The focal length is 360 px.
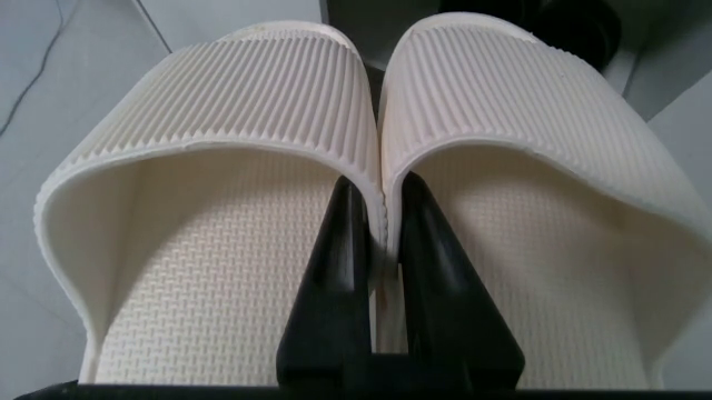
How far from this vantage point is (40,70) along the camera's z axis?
1020mm

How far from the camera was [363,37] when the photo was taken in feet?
1.496

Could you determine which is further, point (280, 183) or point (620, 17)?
point (620, 17)

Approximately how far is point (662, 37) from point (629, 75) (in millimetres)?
46

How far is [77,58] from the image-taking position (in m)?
1.027

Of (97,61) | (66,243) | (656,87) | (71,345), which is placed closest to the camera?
(66,243)

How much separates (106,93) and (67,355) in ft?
2.143

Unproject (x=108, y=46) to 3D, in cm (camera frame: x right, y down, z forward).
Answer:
(-70.8, -43.8, 103.8)

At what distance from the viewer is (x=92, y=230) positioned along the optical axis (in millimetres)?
121

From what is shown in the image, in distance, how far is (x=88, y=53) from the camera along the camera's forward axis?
103.2cm

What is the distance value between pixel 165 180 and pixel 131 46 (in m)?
1.148

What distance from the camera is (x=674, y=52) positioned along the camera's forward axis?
32.6 centimetres

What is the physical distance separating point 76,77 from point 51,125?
156mm

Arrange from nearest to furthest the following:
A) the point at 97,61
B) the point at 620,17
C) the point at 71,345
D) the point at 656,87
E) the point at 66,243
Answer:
the point at 66,243
the point at 656,87
the point at 620,17
the point at 71,345
the point at 97,61

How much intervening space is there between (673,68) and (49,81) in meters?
1.334

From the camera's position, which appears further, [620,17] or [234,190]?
[620,17]

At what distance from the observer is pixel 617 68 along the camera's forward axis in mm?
427

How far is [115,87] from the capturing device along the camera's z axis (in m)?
0.981

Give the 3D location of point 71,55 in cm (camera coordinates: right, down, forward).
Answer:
(-81.1, -41.1, 103.5)

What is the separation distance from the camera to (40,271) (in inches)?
31.29

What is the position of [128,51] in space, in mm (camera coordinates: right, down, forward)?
(-641, -416, 1024)

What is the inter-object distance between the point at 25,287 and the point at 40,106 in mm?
496
